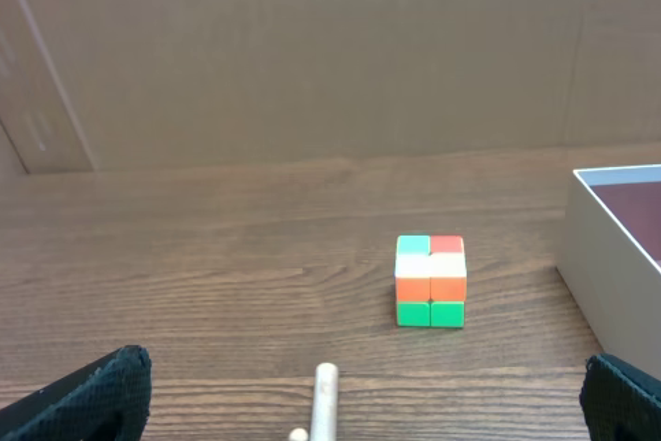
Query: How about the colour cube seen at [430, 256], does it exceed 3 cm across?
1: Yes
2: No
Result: 1
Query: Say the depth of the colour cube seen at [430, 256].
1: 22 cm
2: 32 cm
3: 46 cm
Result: 2
